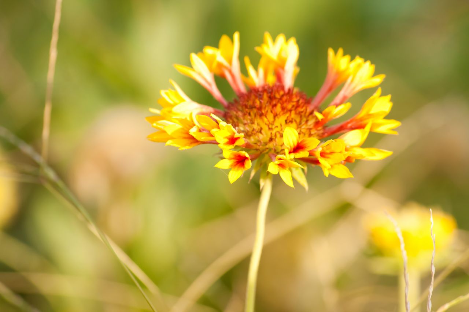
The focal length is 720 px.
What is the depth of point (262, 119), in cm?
18.1
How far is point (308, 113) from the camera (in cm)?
18.7
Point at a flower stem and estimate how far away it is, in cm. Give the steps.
Location: (258, 245)
Endpoints: (247, 311), (268, 177)
Size in the image = √((268 − 247)² + (311 − 177)²) = 136 px
Actual size ≈ 3.0 cm
Depth = focal length × actual size ÷ size in the image = 720 × 3.0 ÷ 136 = 15.9 cm
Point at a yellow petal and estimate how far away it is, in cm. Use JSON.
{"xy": [377, 154], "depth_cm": 16.8}
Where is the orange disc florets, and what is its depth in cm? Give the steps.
Location: (271, 116)
Endpoints: (225, 116), (316, 116)
Size in the image = 316 − 225 = 91 px
Actual size ≈ 2.3 cm
Depth = focal length × actual size ÷ size in the image = 720 × 2.3 ÷ 91 = 18.2 cm
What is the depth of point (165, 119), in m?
0.176
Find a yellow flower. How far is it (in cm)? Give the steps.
Location: (274, 110)
Endpoints: (160, 101), (398, 121)
Size in the image = √((398 − 160)² + (121 − 101)²) = 239 px
Actual size ≈ 6.0 cm
Depth = focal length × actual size ÷ size in the image = 720 × 6.0 ÷ 239 = 18.1 cm
